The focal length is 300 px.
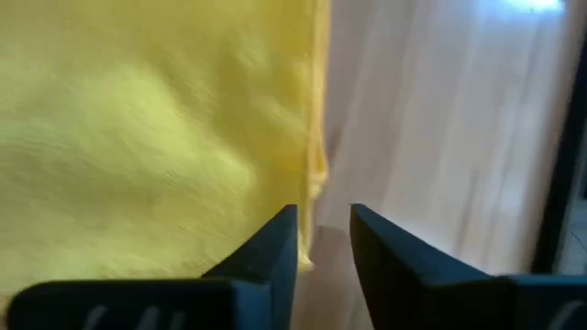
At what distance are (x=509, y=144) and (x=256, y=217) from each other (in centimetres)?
24.7

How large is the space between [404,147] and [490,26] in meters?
0.134

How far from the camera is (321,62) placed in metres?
0.153

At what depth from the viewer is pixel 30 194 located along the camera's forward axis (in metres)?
0.098

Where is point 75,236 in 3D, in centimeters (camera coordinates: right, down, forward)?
(-7.9, 2.5, 10.6)

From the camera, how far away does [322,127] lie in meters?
0.157

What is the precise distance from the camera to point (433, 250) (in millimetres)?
70

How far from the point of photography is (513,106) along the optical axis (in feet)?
0.859

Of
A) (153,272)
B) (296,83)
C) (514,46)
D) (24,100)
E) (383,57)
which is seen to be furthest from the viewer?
(514,46)

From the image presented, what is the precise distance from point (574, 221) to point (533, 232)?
2.03 inches

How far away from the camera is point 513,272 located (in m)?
0.291

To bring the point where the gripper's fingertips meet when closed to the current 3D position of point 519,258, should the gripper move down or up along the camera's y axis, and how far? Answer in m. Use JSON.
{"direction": "down", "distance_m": 0.074}

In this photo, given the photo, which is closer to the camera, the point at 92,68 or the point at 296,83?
the point at 92,68

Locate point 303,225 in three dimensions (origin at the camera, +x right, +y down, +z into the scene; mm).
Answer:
(4, 31, 156)

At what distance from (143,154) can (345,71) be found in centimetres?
10.9

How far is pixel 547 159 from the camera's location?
1.013 feet

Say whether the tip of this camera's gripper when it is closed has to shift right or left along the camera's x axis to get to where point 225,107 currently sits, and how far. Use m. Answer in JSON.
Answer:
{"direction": "left", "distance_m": 0.042}

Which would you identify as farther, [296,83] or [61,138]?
[296,83]

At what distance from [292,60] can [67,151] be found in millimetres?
100

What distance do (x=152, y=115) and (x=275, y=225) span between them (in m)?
0.069

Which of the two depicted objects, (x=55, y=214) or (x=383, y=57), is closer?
(x=55, y=214)

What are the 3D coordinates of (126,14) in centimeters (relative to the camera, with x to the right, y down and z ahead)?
(-6.2, -5.6, 10.8)

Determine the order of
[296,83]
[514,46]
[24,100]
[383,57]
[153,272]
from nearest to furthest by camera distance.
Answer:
[24,100]
[153,272]
[296,83]
[383,57]
[514,46]

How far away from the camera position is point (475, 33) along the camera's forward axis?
0.730 feet

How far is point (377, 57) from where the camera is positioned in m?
0.173

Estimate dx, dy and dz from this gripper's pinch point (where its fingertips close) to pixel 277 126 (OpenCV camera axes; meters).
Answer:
(-0.020, -0.037, 0.034)

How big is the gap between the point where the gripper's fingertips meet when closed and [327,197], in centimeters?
5.4
